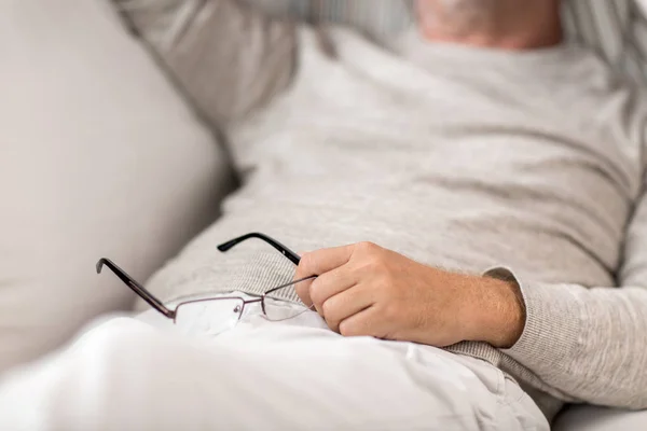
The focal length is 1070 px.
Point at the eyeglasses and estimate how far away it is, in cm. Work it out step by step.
Position in the image: (218, 306)
Endpoints: (97, 272), (313, 306)
Size in the image = √((313 - 97)² + (306 - 272)²) = 219 px
True size ≈ 17.1 cm
Depth = focal length · true size / size in the image = 1070 · 17.1 / 219 = 83.5 cm
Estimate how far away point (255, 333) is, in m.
0.807
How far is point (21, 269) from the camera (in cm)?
88.5
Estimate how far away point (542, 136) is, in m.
1.048
